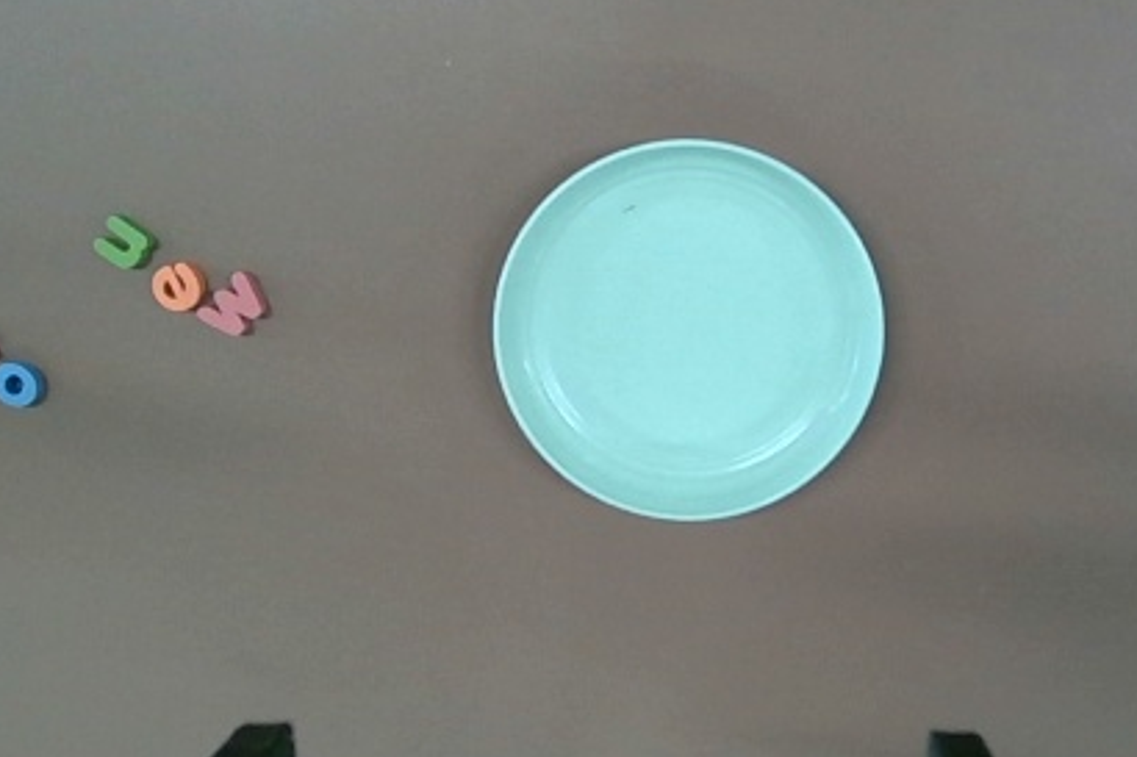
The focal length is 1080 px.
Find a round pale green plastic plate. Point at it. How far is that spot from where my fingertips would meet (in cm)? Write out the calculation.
Where the fingertips would meet: pixel (621, 755), depth ~ 16.4 cm
Round pale green plastic plate: pixel (689, 306), depth ~ 56.4 cm
Forward = object depth - fingertip depth = 56.4 - 16.4 = 40.0 cm
Right of the fingertips ~ 0.9 cm
Down from the fingertips ~ -9.0 cm
Distance = sqrt(forward**2 + right**2 + down**2) = sqrt(40.0**2 + 0.9**2 + (-9.0)**2) = 41.0 cm
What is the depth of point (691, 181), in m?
0.545
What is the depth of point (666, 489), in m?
0.579
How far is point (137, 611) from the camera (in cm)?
62.4
